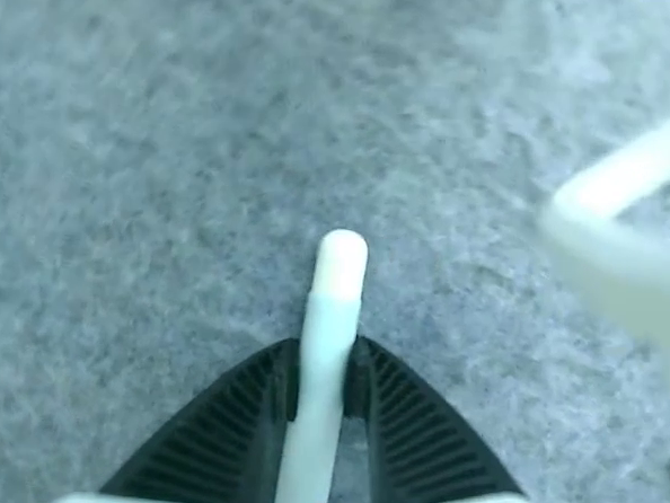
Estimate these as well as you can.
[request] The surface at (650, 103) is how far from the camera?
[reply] 11.0 centimetres
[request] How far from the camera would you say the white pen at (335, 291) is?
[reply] 11.3 centimetres
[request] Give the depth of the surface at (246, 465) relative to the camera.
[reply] 8.7 centimetres
